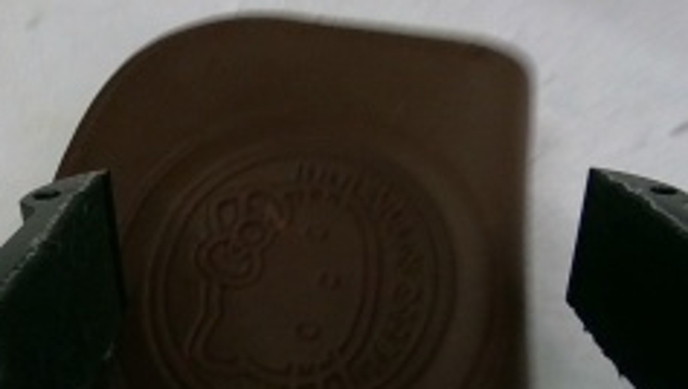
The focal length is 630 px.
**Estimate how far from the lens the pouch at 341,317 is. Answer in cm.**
about 10 centimetres

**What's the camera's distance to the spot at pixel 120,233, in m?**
about 0.10 metres

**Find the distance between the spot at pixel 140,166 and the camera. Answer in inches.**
about 4 inches

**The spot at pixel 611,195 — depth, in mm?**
about 92 millimetres

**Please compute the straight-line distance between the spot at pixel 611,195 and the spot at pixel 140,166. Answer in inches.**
about 3 inches

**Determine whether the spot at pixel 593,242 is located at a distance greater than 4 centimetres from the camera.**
yes

